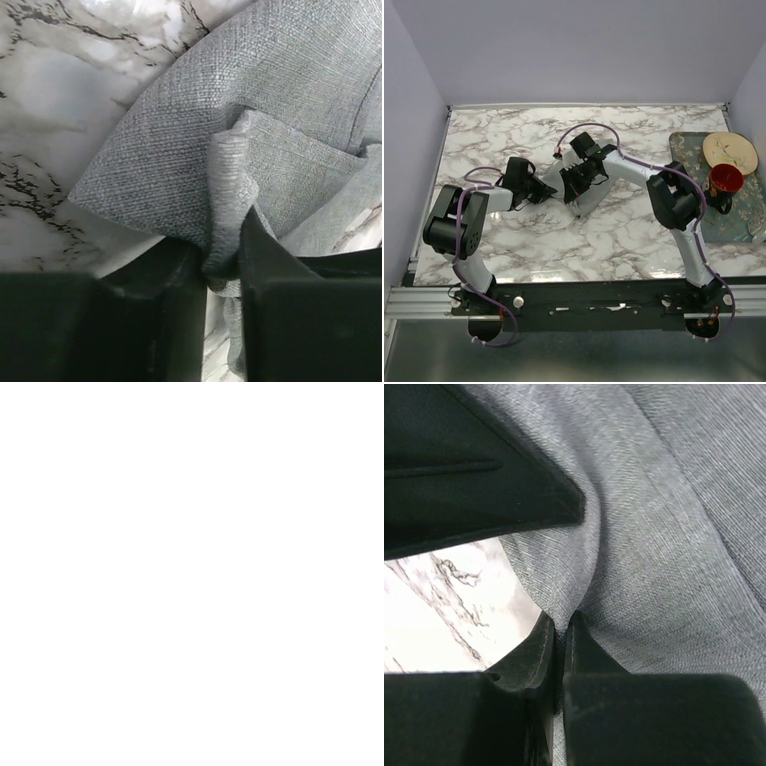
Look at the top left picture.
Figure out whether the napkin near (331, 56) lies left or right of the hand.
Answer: Right
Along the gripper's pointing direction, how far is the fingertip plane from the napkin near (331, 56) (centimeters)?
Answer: 5.0 cm
